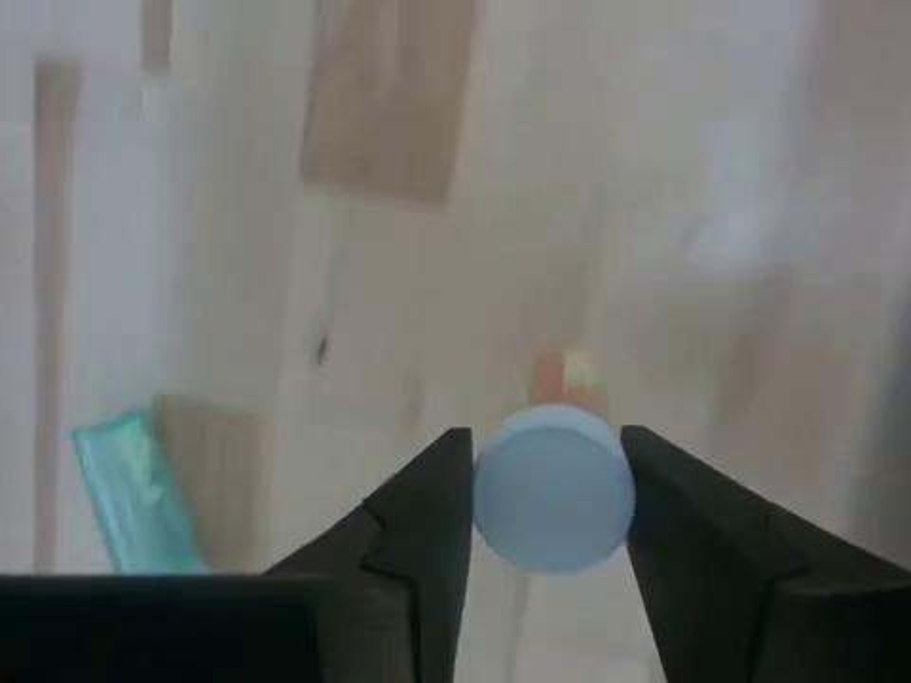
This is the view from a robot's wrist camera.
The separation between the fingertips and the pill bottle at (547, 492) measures 1.5 cm.
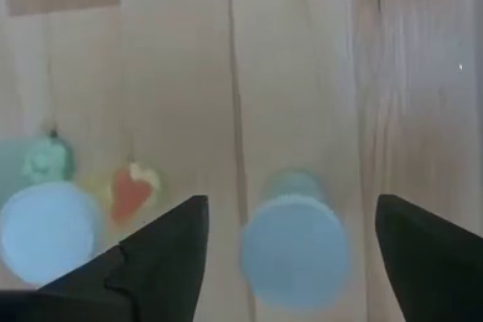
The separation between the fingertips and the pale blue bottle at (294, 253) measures 1.5 cm.
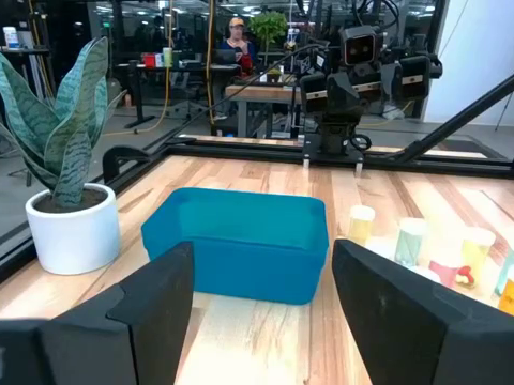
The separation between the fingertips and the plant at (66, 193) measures 32.9 cm.
